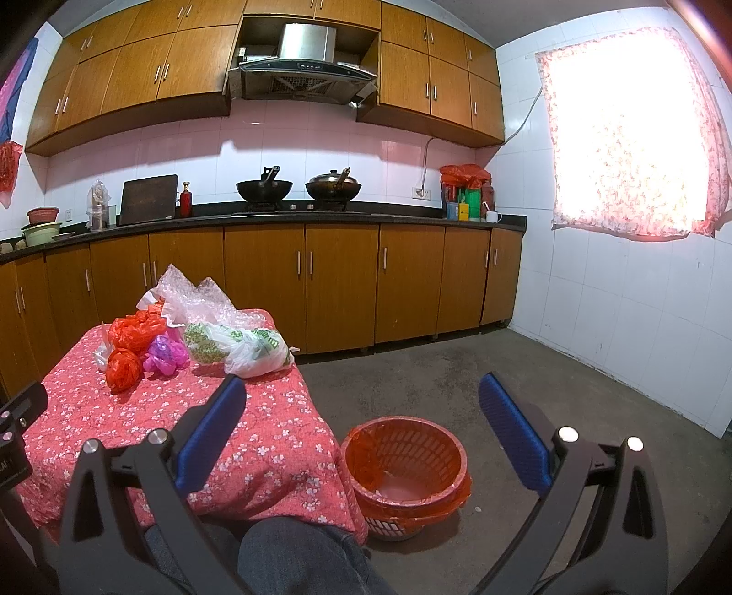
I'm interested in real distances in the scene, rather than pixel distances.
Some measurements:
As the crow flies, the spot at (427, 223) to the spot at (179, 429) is 1529mm.
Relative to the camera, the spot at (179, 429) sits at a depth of 71mm.
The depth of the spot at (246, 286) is 1214mm.
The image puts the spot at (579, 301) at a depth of 1392mm.
